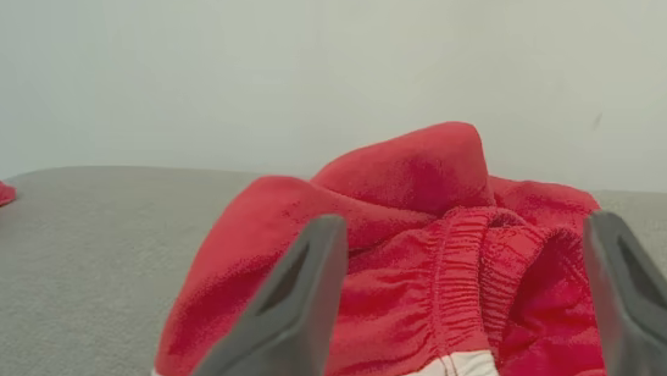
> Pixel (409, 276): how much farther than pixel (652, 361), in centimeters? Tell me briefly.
15.5 cm, approximately.
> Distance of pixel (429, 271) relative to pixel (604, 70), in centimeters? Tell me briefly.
35.7 cm
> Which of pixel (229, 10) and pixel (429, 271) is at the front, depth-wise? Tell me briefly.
Pixel (429, 271), by the look of it.
